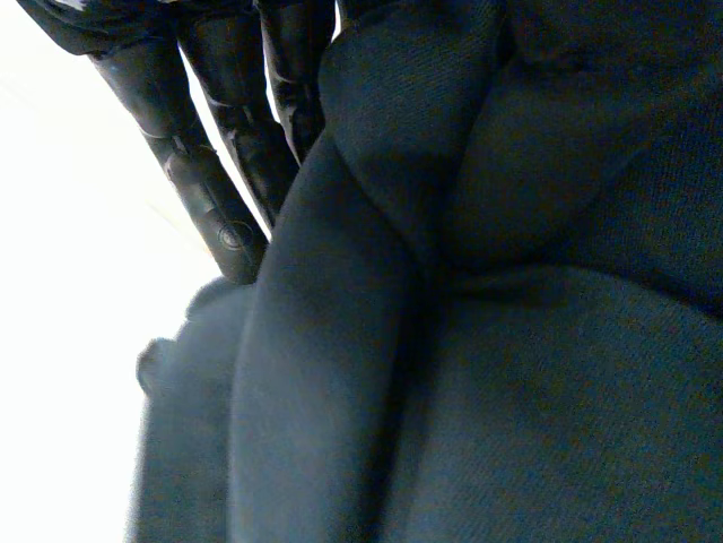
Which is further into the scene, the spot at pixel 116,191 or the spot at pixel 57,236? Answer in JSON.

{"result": "spot at pixel 116,191"}

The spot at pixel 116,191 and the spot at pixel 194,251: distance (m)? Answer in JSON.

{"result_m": 0.099}

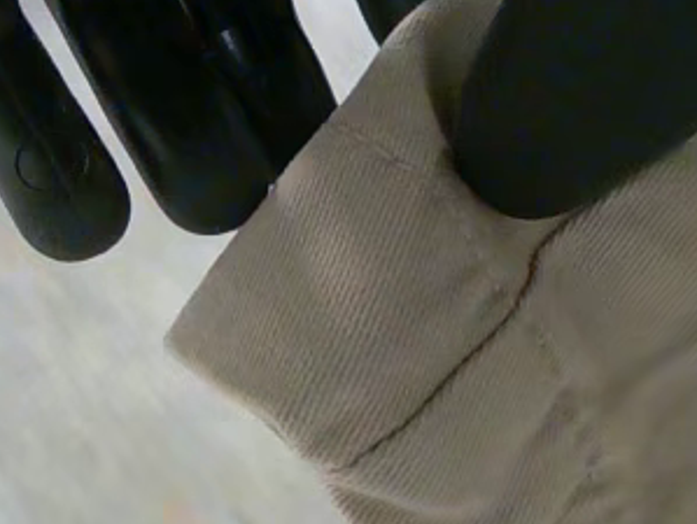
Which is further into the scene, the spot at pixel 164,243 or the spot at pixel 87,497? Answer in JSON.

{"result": "spot at pixel 164,243"}

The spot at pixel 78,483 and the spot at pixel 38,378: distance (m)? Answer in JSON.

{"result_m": 0.102}

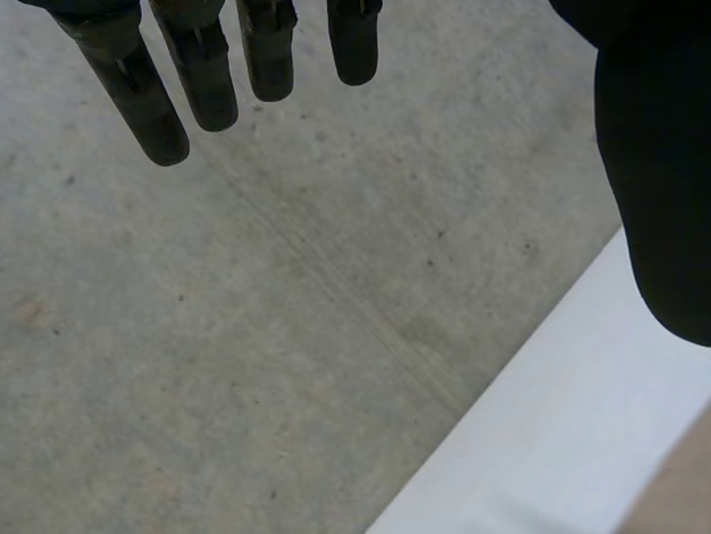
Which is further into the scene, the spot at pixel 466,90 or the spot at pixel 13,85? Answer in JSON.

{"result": "spot at pixel 466,90"}

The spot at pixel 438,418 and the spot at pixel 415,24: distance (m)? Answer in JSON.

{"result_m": 0.505}

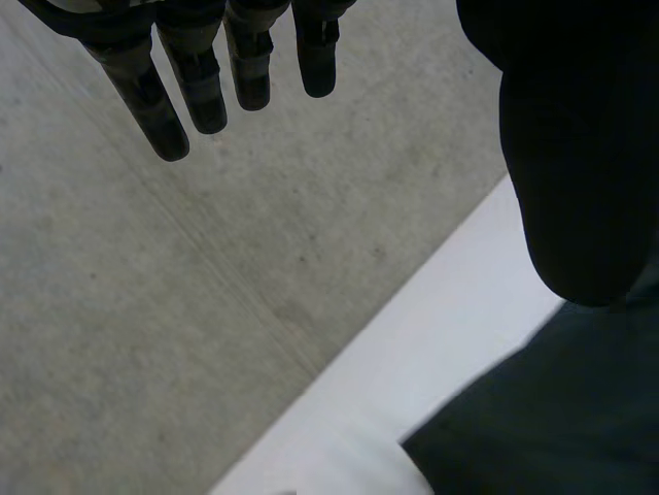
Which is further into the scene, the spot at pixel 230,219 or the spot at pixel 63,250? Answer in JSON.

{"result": "spot at pixel 230,219"}

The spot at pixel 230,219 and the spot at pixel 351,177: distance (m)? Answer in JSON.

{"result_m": 0.219}

